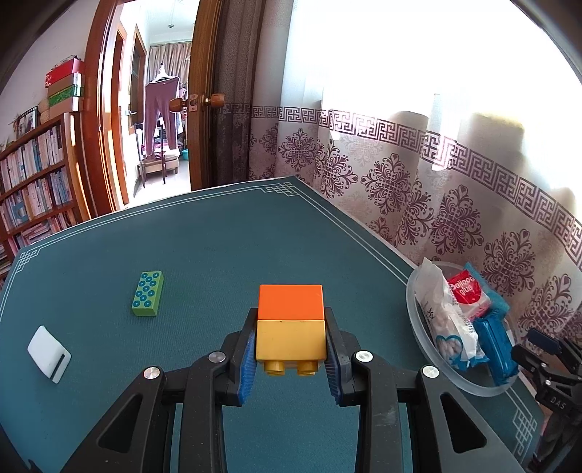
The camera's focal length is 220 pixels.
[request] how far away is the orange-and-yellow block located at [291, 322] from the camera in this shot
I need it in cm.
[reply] 10.0 cm or so.
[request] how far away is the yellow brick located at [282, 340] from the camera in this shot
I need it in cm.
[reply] 9.5 cm or so.
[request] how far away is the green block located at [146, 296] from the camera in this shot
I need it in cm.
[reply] 21.8 cm or so.
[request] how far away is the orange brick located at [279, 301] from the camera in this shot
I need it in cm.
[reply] 10.7 cm or so.
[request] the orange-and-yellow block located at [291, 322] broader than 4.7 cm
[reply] Nope.
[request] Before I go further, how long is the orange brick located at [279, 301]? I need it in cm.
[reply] Estimated 3.1 cm.
